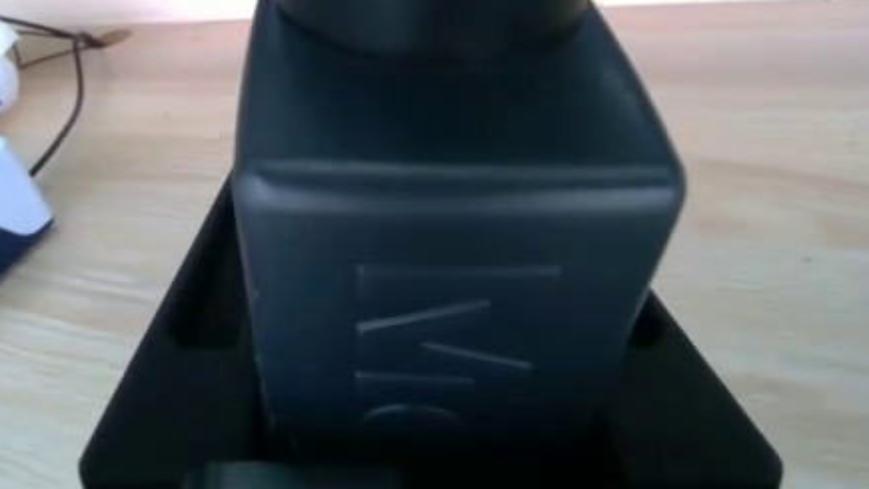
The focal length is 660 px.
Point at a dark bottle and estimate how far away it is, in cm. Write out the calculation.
Position in the image: (460, 176)
Opposite edges: (238, 136), (668, 136)
Apparent size = 668 - 238 = 430 px
Actual size: about 3.7 cm
Distance = focal length * actual size / apparent size = 660 * 3.7 / 430 = 5.7 cm
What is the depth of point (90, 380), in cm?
31.8
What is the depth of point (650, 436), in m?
0.07
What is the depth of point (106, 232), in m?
0.42
